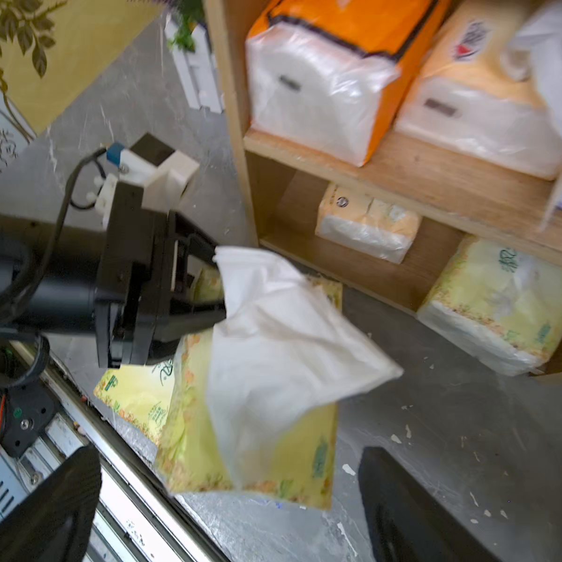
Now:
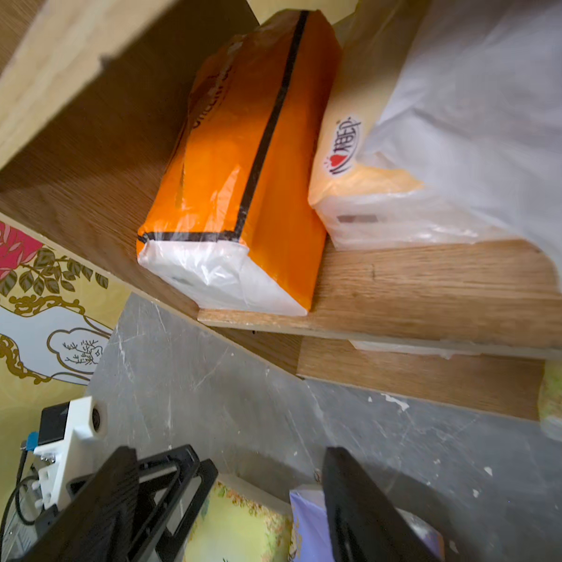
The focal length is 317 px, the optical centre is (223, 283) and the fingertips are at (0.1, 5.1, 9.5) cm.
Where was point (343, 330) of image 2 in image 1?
[383, 188]
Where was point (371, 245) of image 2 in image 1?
[423, 136]
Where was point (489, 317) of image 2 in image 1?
[481, 208]
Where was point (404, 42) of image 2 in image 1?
out of view
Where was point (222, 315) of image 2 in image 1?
[274, 142]
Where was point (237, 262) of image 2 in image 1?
[377, 85]
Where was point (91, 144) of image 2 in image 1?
out of view
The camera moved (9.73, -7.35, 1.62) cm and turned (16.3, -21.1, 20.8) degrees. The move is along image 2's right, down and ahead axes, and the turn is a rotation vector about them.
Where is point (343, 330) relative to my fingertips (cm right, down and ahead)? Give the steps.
Same point in image 1: (383, 188)
Lens distortion: small
Without the rotation = (383, 188) rotated by (-16.3, 21.1, -20.8) degrees = (504, 184)
Shift in x = 504 - 343 = 161 px
Pixels from centre = 504 - 223 = 281 px
Depth = (focal length * move right - pixels from centre * move ahead) / shift = (317 * 9.73 - 281 * 1.62) / 161 = (3084.41 - 455.22) / 161 = 2629.19 / 161 = 16.3 cm
Right of the camera ≈ 6.1 cm
Down from the camera ≈ 2.2 cm
From the fingertips = (right, down, depth) - fingertips = (6.1, 2.2, 16.3) - (0.1, 5.1, 9.5) = (6.0, -2.9, 6.8) cm
Between the fingers? no
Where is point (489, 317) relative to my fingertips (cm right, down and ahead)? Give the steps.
Same point in image 1: (481, 208)
Lens distortion: small
Without the rotation = (481, 208) rotated by (-16.3, 21.1, -20.8) degrees = (672, 141)
Shift in x = 672 - 489 = 183 px
Pixels from centre = 672 - 223 = 449 px
Depth = (focal length * move right - pixels from centre * move ahead) / shift = (317 * 9.73 - 449 * 1.62) / 183 = (3084.41 - 727.38) / 183 = 2357.03 / 183 = 12.9 cm
Right of the camera = (x - centre x) * depth / focal length = (489 - 223) * 12.9 / 317 = 10.8 cm
Down from the camera = (y - centre y) * depth / focal length = (317 - 283) * 12.9 / 317 = 1.4 cm
From the fingertips = (right, down, depth) - fingertips = (10.8, 1.4, 12.9) - (0.1, 5.1, 9.5) = (10.7, -3.7, 3.4) cm
Between the fingers? no
